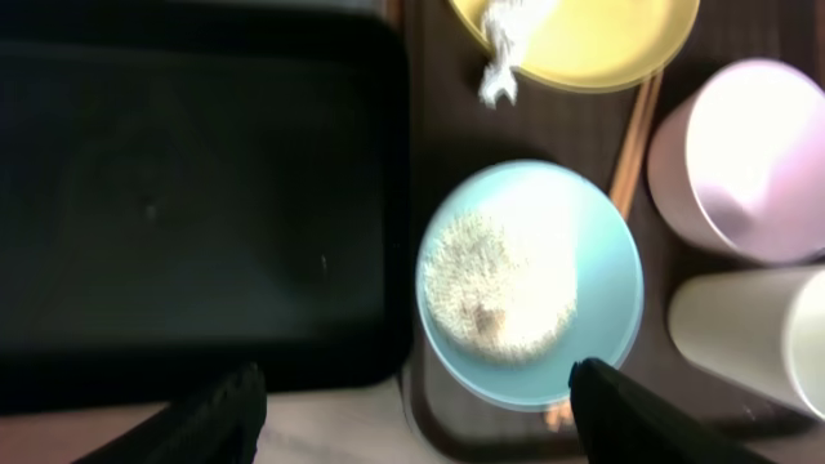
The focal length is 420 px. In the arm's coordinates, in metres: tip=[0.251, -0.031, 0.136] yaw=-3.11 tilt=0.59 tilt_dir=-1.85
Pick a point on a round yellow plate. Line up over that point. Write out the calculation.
Round yellow plate: at (606, 40)
Spot straight below the gripper: (360, 318)
Error right in the picture ≈ 0.158 m
Error up in the picture ≈ 0.182 m
Picture right, in the arm's axes = (cos(yaw), sin(yaw)) = (cos(-3.11), sin(-3.11)) = (-1.000, -0.032)
Picture up, in the arm's axes = (-sin(yaw), cos(yaw)) = (0.032, -1.000)
Move = error right × picture right + error up × picture up = 0.158 × (-1.000, -0.032) + 0.182 × (0.032, -1.000) = (-0.152, -0.187) m
Target = tip + move = (0.251, -0.031) + (-0.152, -0.187) = (0.099, -0.218) m
Length of the move = √((-0.152)² + (-0.187)²) = 0.241 m
Lined up before the move (within 0.02 m)? 0.241 ≥ 0.02, so no
